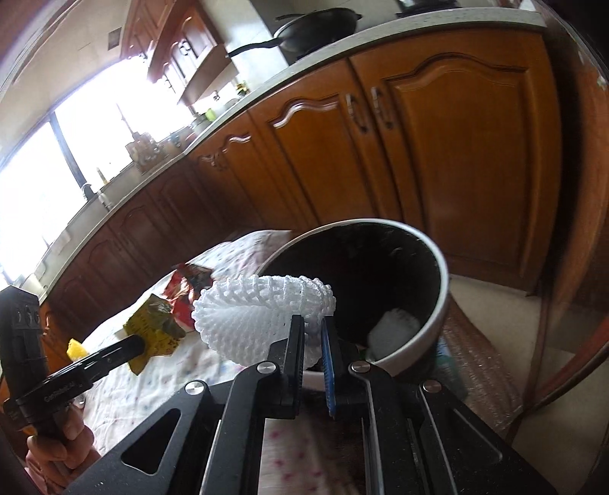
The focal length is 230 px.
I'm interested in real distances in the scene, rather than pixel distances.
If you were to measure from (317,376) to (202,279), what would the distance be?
260 mm

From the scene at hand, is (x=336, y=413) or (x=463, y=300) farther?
(x=463, y=300)

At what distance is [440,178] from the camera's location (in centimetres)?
47.7

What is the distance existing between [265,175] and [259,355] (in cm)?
92.1

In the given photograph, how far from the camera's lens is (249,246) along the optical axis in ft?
1.342

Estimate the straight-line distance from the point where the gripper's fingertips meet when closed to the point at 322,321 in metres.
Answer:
0.008

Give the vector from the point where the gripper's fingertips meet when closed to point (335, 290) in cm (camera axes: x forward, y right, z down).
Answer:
(18.5, 3.4, 0.3)

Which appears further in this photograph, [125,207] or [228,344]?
[125,207]

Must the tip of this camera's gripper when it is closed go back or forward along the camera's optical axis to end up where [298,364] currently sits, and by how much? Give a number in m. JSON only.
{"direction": "back", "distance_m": 0.042}

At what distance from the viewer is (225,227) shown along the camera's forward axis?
5.423ft

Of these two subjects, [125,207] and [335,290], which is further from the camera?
[125,207]

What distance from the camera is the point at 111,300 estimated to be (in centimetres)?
113.4

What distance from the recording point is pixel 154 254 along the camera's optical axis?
4.358ft

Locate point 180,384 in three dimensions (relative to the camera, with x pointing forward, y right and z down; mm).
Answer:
(230, -160, 152)

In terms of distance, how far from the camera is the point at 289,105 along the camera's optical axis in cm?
58.4

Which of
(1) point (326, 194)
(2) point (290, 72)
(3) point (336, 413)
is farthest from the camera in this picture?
(1) point (326, 194)

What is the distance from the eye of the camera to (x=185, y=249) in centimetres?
147.9

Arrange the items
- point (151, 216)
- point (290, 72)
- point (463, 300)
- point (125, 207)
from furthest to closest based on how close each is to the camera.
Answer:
point (151, 216), point (125, 207), point (463, 300), point (290, 72)

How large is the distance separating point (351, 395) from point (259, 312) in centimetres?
8.0

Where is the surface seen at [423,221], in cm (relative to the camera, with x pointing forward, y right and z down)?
(60.7, 32.7, -11.4)

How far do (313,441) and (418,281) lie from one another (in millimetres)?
203

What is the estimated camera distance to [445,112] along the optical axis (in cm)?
35.2

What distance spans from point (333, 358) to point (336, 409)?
0.080ft

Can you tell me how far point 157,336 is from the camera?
6.83 inches

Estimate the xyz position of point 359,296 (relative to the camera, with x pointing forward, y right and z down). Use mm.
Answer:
(311, 67, 47)

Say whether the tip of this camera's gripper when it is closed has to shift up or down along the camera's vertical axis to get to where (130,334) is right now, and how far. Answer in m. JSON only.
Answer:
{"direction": "down", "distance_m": 0.031}

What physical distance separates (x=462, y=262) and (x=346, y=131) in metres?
0.507
